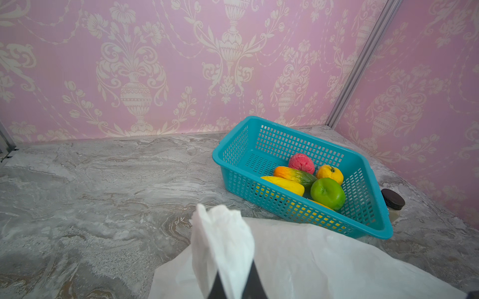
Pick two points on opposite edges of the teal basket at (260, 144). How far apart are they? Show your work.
Actual size ≈ 35.5 cm
Opposite edges: (216, 148), (387, 210)
Size in the image = √((387 - 216)² + (210 - 148)²) = 182 px
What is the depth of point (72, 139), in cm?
49.9
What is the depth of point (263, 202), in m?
0.381
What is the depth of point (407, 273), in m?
0.161
